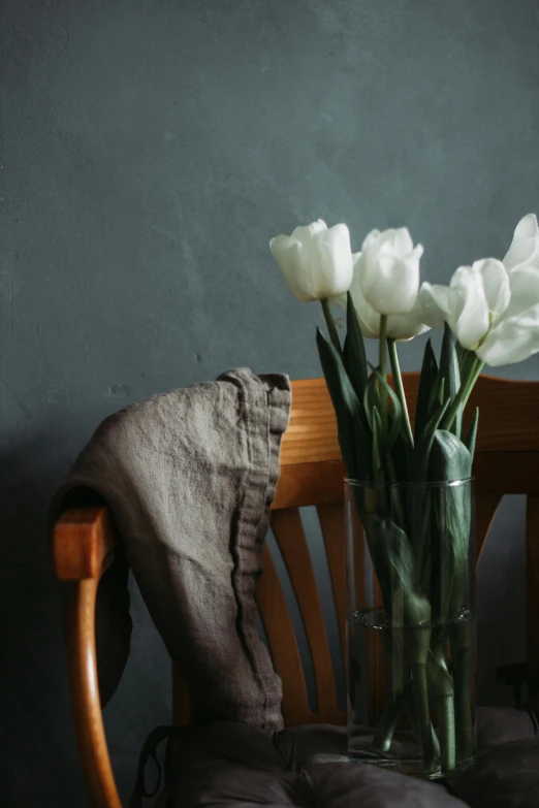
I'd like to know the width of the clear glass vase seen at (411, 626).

10.6 centimetres

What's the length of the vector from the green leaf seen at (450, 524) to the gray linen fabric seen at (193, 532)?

27.0 centimetres

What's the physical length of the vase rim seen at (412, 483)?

11.0 centimetres

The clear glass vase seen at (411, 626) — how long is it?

24.4 centimetres

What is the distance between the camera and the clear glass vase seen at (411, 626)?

115.0 centimetres

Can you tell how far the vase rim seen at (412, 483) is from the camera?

114.7 centimetres

